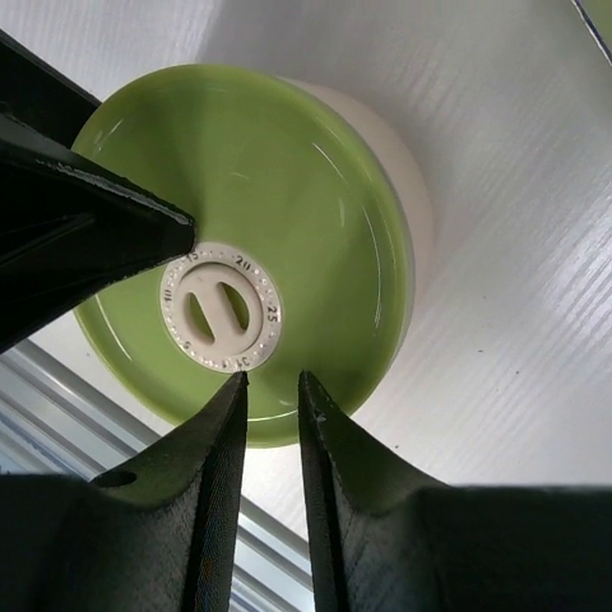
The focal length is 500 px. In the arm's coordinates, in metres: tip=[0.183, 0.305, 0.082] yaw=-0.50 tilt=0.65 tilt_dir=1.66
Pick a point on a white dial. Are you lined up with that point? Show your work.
White dial: at (221, 309)
Spot straight below the gripper: (276, 372)
Gap right in the picture ~ -0.018 m
Gap up in the picture ~ 0.018 m
Picture right, in the arm's axes = (cos(yaw), sin(yaw)) = (cos(-0.50), sin(-0.50)) = (0.878, -0.479)
Picture up, in the arm's axes = (-sin(yaw), cos(yaw)) = (0.479, 0.878)
Move = gap right * picture right + gap up * picture up = -0.018 * (0.878, -0.479) + 0.018 * (0.479, 0.878) = (-0.007, 0.024) m
Goal = tip + move = (0.183, 0.305) + (-0.007, 0.024) = (0.176, 0.329) m
Distance to move = sqrt((-0.007)**2 + 0.024**2) = 0.025 m
Lined up (within 0.02 m)? 0.025 >= 0.02, so no
